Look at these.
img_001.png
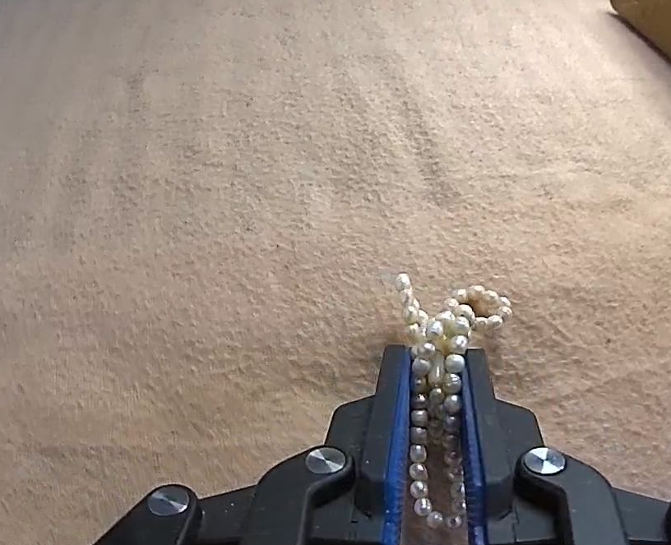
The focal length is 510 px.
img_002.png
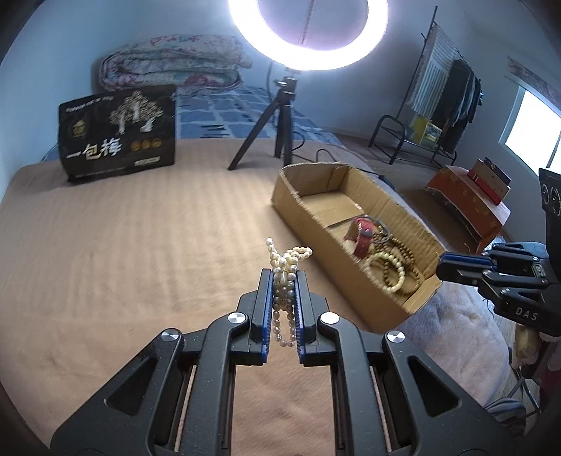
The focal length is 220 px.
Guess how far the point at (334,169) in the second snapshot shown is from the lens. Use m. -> 0.376m
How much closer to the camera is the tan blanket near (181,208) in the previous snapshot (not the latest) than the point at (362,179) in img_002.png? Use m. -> 0.214m
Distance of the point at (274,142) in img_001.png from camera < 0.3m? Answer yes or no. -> yes
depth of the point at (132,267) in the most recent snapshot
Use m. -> 0.202m
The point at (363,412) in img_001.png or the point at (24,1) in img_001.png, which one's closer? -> the point at (363,412) in img_001.png
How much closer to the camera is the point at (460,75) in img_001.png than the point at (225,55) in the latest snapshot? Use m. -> 0.540m
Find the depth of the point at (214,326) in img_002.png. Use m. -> 0.073m
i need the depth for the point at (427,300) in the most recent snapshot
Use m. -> 0.182m
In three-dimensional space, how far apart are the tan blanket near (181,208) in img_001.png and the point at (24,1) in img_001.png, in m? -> 0.232m
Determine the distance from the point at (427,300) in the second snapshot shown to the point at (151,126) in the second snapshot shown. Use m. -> 0.474m
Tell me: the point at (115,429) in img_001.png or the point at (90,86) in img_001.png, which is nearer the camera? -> the point at (115,429) in img_001.png
